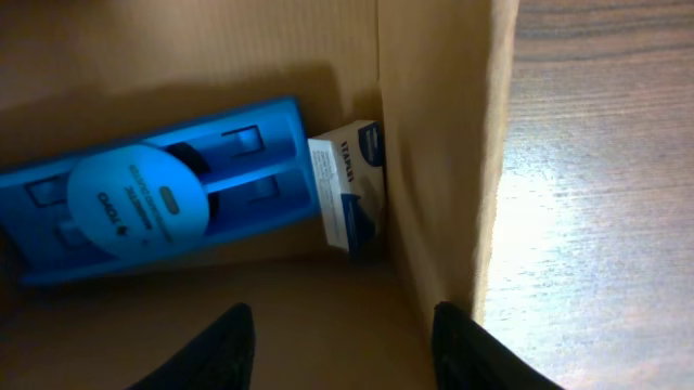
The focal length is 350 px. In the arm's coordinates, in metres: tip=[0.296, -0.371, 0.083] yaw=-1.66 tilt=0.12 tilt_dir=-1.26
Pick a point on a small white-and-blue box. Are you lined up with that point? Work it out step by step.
Small white-and-blue box: pixel (349, 185)
Spot straight below the gripper: (328, 213)
Gap right in the image ≈ 0.009 m
Gap up in the image ≈ 0.014 m
Image right, in the arm's axes = (cos(yaw), sin(yaw)) = (cos(-1.66), sin(-1.66)) = (-0.089, -0.996)
Image up, in the arm's axes = (-sin(yaw), cos(yaw)) = (0.996, -0.089)
Move = gap right · image right + gap up · image up = 0.009 · (-0.089, -0.996) + 0.014 · (0.996, -0.089) = (0.013, -0.010) m
New position = tip + move = (0.296, -0.371) + (0.013, -0.010) = (0.309, -0.381) m
Length of the move = √(0.013² + (-0.010)²) = 0.016 m
Lined up (within 0.02 m)? 0.016 < 0.02, so yes
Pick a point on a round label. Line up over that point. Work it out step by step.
Round label: pixel (152, 195)
Spot straight below the gripper: (328, 213)
Gap right in the image ≈ -0.071 m
Gap up in the image ≈ 0.012 m
Image right, in the arm's axes = (cos(yaw), sin(yaw)) = (cos(-1.66), sin(-1.66)) = (-0.089, -0.996)
Image up, in the arm's axes = (-sin(yaw), cos(yaw)) = (0.996, -0.089)
Move = gap right · image right + gap up · image up = -0.071 · (-0.089, -0.996) + 0.012 · (0.996, -0.089) = (0.018, 0.070) m
New position = tip + move = (0.296, -0.371) + (0.018, 0.070) = (0.314, -0.301) m
Length of the move = √(0.018² + 0.070²) = 0.072 m
Lined up before the move (within 0.02 m)? 0.072 ≥ 0.02, so no
